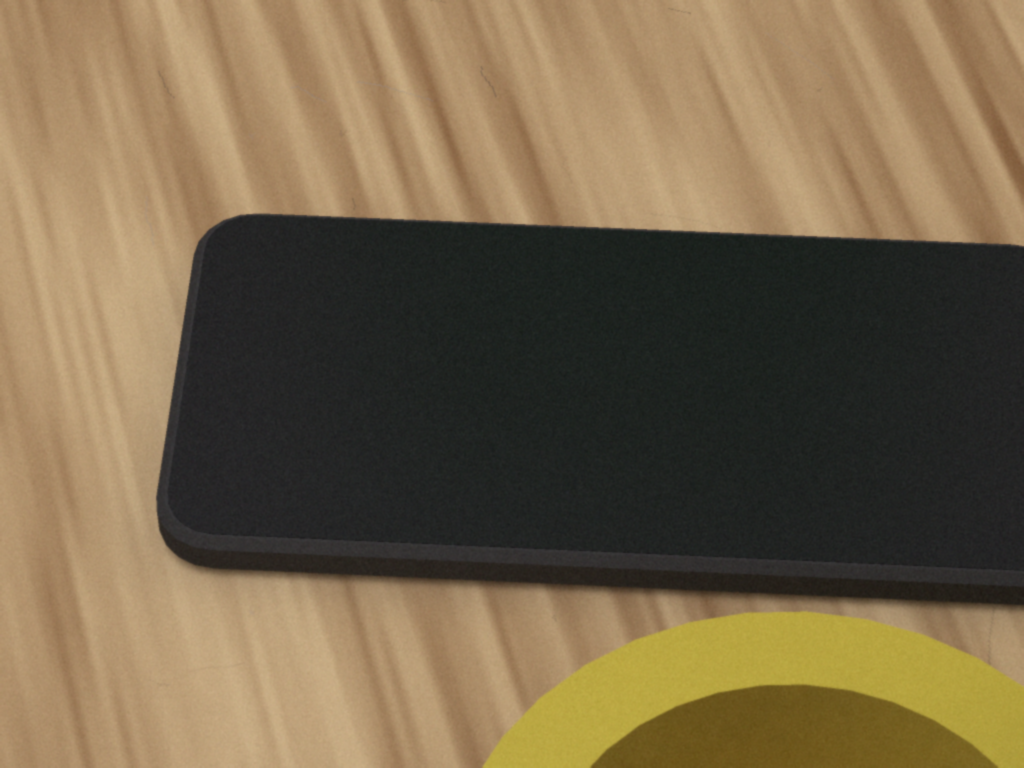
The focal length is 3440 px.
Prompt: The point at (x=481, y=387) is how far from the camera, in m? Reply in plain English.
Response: Around 0.57 meters.

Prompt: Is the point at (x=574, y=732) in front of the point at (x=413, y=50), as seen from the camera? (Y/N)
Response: Y

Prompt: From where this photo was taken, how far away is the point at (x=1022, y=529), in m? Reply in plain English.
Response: 0.55 meters, roughly.

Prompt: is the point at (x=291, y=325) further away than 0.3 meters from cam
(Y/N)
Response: Y

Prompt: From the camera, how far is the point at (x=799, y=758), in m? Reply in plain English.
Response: 0.53 meters or so.

